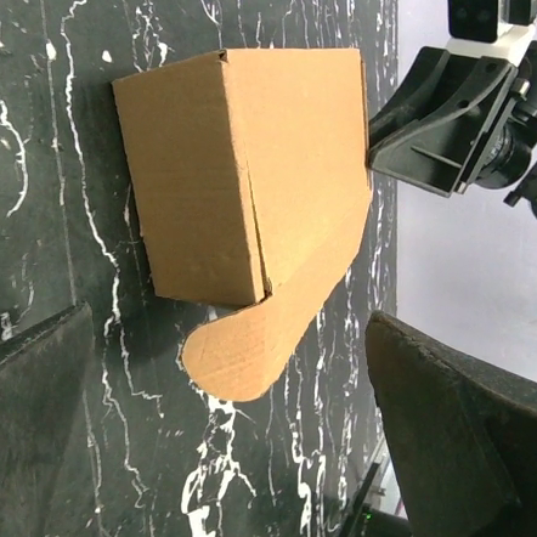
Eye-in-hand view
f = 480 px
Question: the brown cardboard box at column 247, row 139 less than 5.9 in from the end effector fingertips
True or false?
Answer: true

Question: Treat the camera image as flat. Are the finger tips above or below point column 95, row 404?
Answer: above

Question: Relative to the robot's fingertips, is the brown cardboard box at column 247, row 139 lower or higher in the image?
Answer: higher

